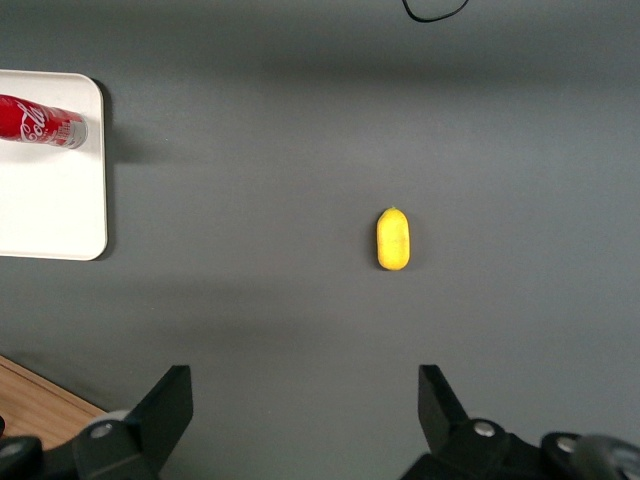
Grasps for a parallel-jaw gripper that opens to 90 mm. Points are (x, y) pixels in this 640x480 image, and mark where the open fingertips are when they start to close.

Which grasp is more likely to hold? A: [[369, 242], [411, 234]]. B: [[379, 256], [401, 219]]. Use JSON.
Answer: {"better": "A", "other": "too_narrow"}

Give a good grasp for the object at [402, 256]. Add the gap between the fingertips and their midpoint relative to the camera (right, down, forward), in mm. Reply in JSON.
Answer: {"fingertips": [[369, 238], [413, 237]], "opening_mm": 63, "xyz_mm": [96, -4, 555]}

